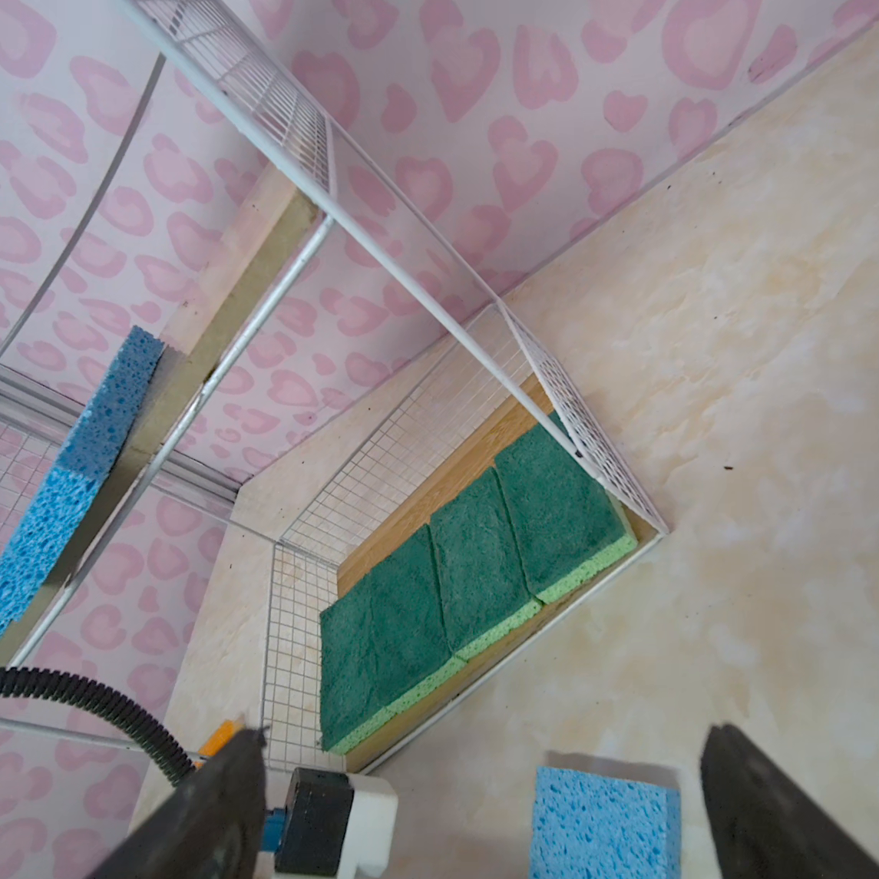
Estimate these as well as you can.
Q1. To set a sponge in the same half of the image as the blue sponge seen at (x=605, y=823), should the robot put it in the left or right half?
1) right
2) left
A1. 1) right

Q2. Sweeping a ruler's edge top-to-bottom across the picture, which object does it meet first, the green sponge seen at (x=487, y=603) or the blue sponge seen at (x=605, y=823)?
1) the green sponge
2) the blue sponge
A2. 1) the green sponge

